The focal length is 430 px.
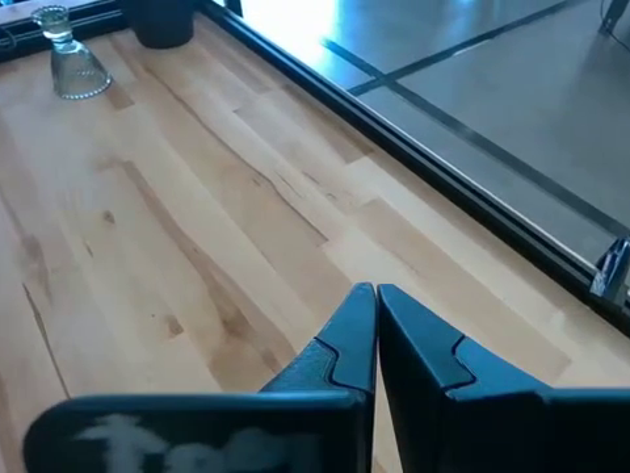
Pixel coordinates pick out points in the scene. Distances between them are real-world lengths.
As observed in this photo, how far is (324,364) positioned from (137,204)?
0.410 m

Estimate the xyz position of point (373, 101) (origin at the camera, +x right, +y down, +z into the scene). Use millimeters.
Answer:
(284, -649, 2028)

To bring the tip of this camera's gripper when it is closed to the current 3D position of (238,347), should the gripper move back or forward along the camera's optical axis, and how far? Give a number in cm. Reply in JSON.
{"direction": "forward", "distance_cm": 22.4}

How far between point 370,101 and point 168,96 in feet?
5.302

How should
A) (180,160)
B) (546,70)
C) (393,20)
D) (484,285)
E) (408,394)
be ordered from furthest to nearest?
(393,20)
(546,70)
(180,160)
(484,285)
(408,394)

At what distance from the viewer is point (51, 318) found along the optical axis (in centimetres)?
35.3

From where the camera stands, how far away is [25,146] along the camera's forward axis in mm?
492

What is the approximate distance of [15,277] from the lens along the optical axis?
14.91 inches

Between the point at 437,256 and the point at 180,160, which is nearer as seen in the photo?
the point at 437,256

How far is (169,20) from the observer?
0.607m

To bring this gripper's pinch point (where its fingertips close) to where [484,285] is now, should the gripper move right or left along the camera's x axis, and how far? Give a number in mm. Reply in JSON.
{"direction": "right", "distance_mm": 130}

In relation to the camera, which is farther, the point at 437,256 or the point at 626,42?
the point at 626,42

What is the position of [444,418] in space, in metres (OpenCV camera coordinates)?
(0.019, 0.026, 0.060)

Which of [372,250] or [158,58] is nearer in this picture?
[372,250]

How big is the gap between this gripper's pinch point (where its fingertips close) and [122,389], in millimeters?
275

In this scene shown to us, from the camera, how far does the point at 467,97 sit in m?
2.021

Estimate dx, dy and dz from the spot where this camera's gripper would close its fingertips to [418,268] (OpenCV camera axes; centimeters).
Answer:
(7.4, 1.1, 26.5)

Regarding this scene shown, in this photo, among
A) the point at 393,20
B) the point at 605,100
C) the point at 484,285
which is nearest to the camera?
the point at 484,285

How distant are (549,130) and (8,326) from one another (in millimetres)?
2046

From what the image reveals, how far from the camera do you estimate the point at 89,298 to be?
36.3cm

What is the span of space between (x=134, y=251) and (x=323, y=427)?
1.299 ft

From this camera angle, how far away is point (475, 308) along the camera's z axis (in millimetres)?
346

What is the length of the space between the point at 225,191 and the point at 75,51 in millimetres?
285

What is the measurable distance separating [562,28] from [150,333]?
297.1cm

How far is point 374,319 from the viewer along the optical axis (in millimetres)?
84

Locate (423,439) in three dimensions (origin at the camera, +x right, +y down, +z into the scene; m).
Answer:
(0.018, 0.034, 0.069)

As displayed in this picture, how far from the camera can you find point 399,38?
7.976 feet
